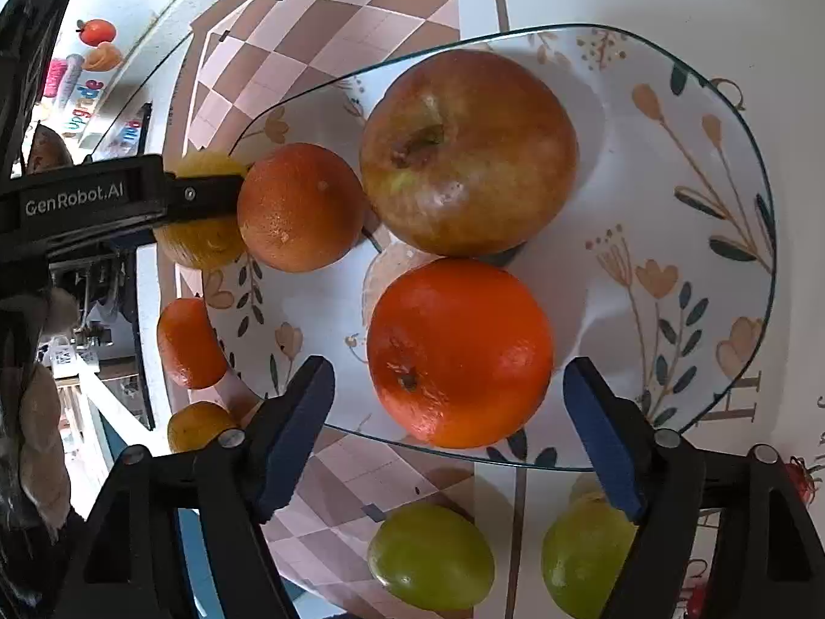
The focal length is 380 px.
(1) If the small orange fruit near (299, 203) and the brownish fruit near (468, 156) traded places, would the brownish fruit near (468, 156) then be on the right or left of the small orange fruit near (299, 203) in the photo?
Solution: left
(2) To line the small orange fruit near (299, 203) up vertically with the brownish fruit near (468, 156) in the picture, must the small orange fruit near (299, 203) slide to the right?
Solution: yes
